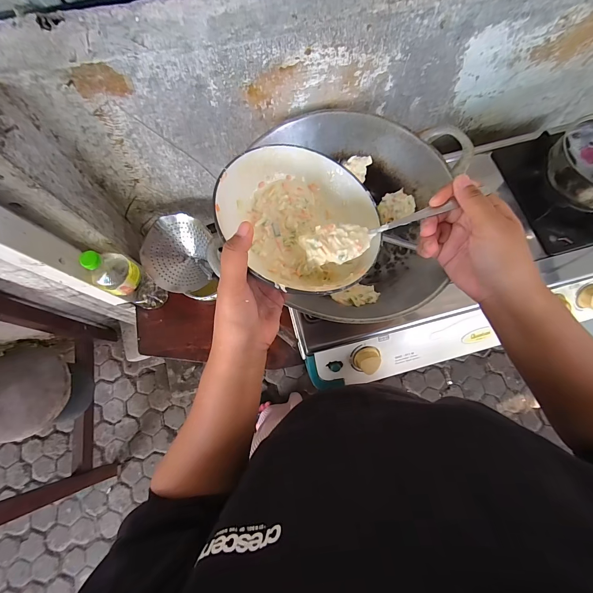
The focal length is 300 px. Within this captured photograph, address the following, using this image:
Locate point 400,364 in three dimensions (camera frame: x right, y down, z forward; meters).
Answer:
(0.216, 0.142, 0.629)

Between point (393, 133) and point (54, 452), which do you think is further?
point (54, 452)

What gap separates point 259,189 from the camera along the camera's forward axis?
34.3 centimetres

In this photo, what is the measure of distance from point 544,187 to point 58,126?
876mm

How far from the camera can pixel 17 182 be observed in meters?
0.422

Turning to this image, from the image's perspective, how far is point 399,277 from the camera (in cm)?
50.4

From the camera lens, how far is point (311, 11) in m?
0.417

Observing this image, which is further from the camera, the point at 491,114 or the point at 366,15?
the point at 491,114

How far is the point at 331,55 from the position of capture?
1.533ft

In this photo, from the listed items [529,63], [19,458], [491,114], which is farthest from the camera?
[19,458]

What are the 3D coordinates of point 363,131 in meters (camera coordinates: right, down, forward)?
(0.120, -0.293, 0.538)

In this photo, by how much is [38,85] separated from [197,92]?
209 millimetres

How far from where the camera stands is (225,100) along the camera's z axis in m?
0.498

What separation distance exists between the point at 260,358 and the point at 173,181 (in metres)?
0.522

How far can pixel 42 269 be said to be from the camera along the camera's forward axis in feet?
1.682

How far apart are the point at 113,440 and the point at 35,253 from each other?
46.60 inches

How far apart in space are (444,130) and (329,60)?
0.214 m

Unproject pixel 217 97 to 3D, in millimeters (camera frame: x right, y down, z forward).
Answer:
(-128, -323, 491)

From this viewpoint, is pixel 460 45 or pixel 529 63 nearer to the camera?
pixel 460 45

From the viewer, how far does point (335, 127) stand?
0.539 m

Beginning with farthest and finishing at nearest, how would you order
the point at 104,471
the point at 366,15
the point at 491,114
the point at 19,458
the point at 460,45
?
the point at 19,458 → the point at 104,471 → the point at 491,114 → the point at 460,45 → the point at 366,15

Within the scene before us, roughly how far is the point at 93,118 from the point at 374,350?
0.627 metres

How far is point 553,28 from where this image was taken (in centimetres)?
51.6
